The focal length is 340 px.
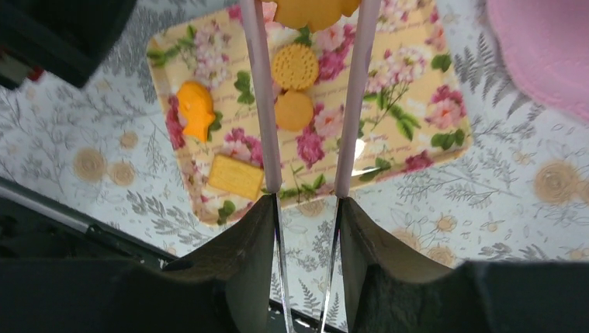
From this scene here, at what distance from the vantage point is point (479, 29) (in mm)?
330

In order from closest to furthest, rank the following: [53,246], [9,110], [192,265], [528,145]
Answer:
[192,265] → [528,145] → [53,246] → [9,110]

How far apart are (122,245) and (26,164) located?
148 millimetres

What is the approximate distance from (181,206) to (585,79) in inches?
17.35

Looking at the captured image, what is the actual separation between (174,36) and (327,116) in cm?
18.4

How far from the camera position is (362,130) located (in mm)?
345

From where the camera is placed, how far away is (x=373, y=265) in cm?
7.2

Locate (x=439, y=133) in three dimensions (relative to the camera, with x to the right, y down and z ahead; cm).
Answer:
(14.9, -3.4, 33.7)

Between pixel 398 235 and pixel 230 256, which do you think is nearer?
pixel 230 256

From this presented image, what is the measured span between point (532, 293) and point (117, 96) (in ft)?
1.387

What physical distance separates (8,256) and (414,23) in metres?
0.456

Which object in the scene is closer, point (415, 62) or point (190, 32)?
point (415, 62)

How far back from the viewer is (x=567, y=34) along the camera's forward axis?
318mm

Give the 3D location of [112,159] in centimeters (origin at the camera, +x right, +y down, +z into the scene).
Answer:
(-20.4, -0.8, 38.6)

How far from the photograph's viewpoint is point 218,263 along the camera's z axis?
76 millimetres

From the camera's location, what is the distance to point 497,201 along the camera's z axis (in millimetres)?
337

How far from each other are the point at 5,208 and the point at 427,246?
1.555 ft

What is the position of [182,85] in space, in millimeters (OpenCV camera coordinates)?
(-115, -83, 350)

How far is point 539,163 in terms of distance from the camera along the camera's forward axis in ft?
1.081

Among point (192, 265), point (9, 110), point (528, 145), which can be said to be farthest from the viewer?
point (9, 110)

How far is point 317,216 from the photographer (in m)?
0.361

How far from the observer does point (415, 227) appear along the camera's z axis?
1.145 feet

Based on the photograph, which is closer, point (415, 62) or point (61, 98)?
point (415, 62)
